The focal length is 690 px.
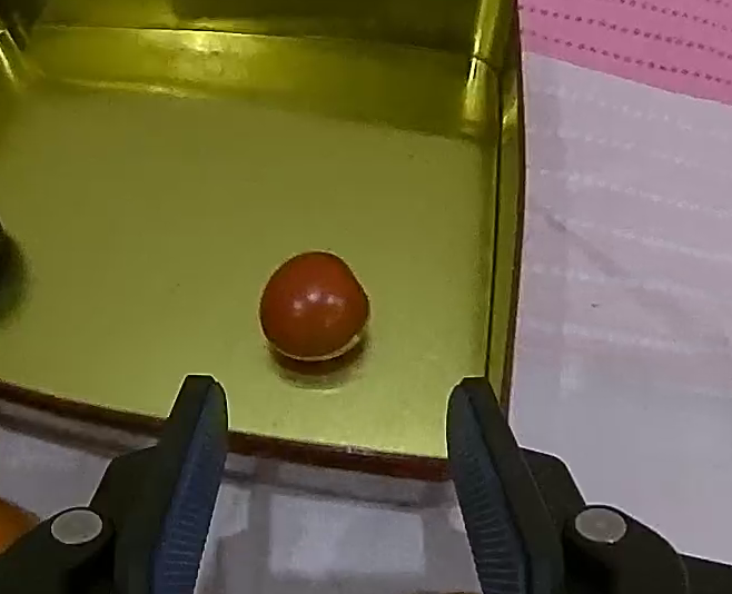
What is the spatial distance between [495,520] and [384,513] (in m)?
0.10

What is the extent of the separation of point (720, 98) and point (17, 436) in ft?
0.98

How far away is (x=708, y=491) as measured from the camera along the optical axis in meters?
0.19

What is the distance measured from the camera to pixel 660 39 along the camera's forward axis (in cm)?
27.2

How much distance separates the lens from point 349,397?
0.20 meters

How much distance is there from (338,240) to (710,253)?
0.435 ft

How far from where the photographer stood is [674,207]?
9.17 inches

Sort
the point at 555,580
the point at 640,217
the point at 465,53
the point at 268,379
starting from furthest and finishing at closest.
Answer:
1. the point at 465,53
2. the point at 640,217
3. the point at 268,379
4. the point at 555,580

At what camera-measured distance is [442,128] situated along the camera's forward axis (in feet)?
0.81

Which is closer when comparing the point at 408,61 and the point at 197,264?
the point at 197,264

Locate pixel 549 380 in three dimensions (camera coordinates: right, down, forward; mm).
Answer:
(56, 26, 205)

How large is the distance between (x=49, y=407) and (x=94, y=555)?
3.59 inches

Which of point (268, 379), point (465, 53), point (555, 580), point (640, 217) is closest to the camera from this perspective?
point (555, 580)

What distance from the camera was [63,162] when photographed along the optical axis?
0.24 meters

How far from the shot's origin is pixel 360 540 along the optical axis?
184 millimetres

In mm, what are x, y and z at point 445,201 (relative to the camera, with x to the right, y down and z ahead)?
(27, -32, 233)

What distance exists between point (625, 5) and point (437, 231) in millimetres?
157

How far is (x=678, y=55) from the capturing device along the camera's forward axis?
267 mm

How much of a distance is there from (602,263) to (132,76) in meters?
0.19

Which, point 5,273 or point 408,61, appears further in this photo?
point 408,61

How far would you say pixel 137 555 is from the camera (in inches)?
2.95

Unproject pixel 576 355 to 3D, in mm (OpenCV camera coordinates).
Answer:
(66, 19, 209)
